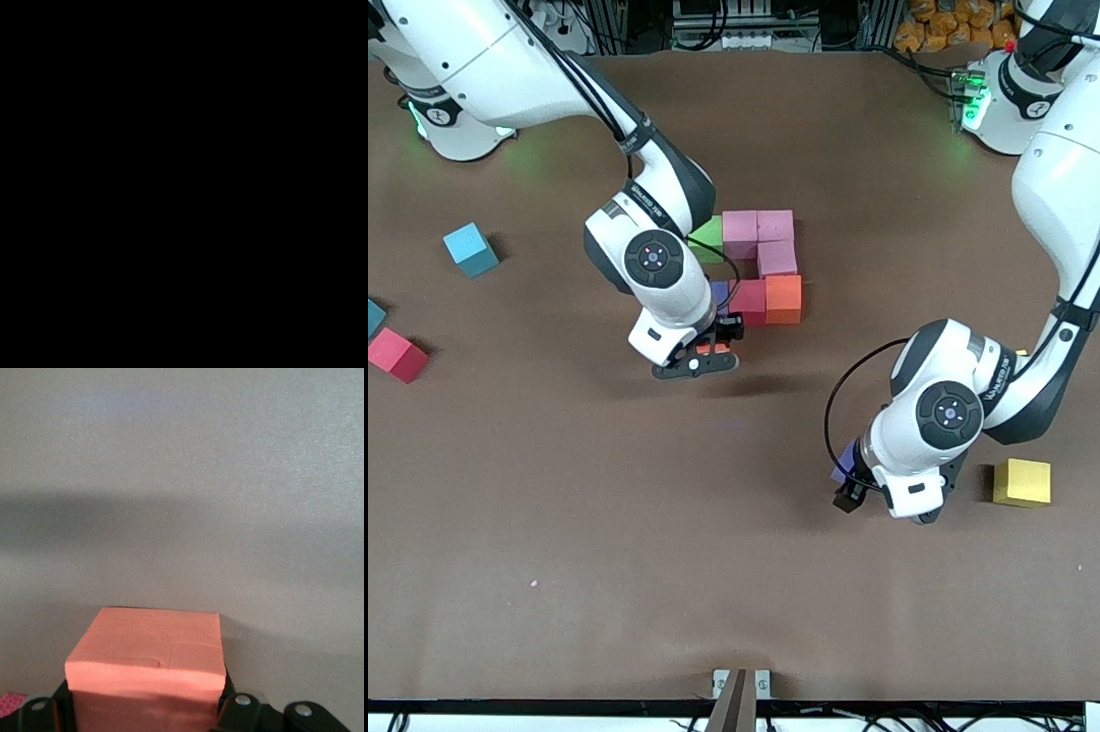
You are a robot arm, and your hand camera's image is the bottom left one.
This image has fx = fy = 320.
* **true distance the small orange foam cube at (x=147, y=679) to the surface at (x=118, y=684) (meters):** 0.011
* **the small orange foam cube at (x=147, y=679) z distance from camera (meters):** 0.115
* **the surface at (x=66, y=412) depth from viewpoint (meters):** 0.160
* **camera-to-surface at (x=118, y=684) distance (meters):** 0.116
